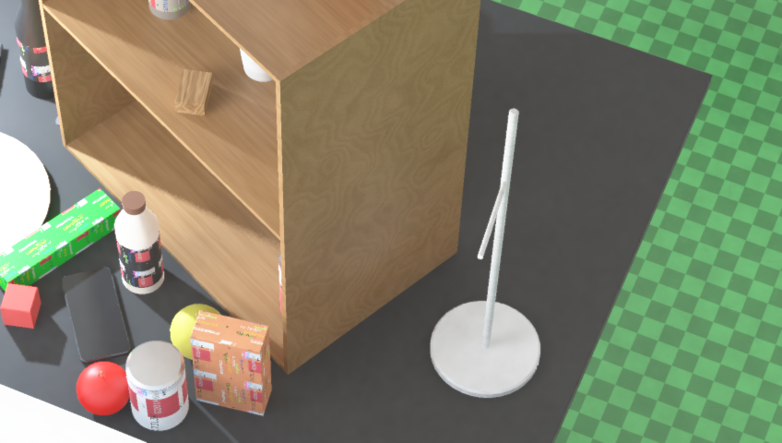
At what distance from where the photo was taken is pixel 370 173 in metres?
2.522

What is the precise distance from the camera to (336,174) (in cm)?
246.3

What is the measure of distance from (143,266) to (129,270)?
25 mm

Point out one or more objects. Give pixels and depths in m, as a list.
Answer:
- cube [20,305]: 2.737 m
- can [157,385]: 2.593 m

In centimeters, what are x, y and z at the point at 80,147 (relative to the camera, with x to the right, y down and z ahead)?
(-44.0, -10.5, 293.3)

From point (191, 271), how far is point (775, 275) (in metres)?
1.444

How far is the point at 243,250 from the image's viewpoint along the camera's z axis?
283.8 cm

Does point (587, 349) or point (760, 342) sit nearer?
point (587, 349)

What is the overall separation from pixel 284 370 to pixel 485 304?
0.287m

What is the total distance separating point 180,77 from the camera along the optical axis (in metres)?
2.622

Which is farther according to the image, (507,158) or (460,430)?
(460,430)

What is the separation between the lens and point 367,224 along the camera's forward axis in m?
2.608

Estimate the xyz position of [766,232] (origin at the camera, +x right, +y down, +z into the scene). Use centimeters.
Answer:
(71.2, 2.0, 392.5)

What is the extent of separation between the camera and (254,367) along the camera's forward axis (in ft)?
8.539

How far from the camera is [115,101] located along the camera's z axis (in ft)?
9.678

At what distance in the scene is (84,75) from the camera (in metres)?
2.855

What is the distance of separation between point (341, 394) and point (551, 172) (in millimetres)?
472

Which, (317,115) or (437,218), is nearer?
(317,115)
